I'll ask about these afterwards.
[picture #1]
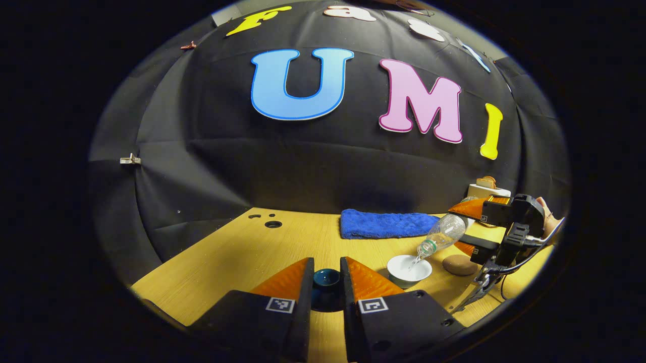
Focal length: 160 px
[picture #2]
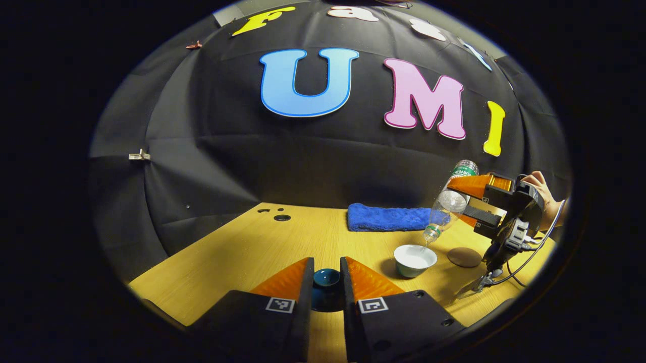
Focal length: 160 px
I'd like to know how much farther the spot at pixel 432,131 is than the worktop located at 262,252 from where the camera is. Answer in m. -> 0.128 m
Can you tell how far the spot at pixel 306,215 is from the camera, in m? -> 0.527 m
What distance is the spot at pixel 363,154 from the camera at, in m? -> 0.475 m
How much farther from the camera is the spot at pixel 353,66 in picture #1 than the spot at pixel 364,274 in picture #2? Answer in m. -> 0.255 m
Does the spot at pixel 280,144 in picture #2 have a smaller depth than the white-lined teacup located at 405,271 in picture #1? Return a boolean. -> false
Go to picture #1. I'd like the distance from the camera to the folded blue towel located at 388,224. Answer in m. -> 0.457 m
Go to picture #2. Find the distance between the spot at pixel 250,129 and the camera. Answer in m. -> 0.458 m
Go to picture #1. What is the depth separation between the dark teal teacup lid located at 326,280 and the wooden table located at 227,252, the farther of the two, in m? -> 0.166 m
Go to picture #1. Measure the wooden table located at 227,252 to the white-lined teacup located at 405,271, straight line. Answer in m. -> 0.356 m
